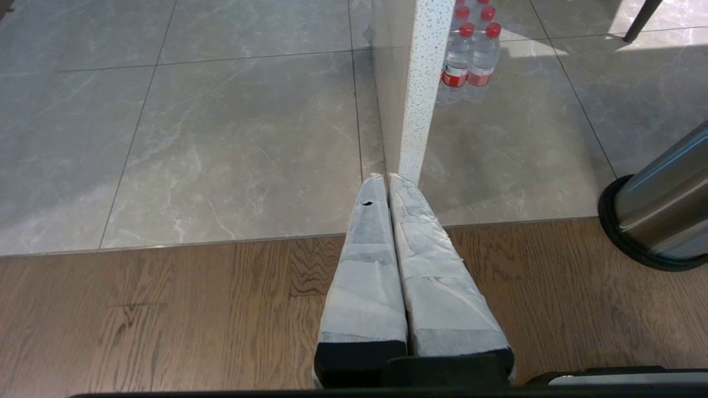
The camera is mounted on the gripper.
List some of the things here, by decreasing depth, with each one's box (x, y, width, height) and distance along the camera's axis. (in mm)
1. clear plastic water bottle: [438, 22, 37, 82]; 905 mm
2. clear plastic water bottle: [464, 22, 38, 81]; 858 mm
3. clear plastic water bottle: [471, 6, 25, 30]; 840 mm
4. stainless steel trash can: [598, 121, 110, 150]; 674 mm
5. white speckled panel: [372, 0, 82, 183]; 412 mm

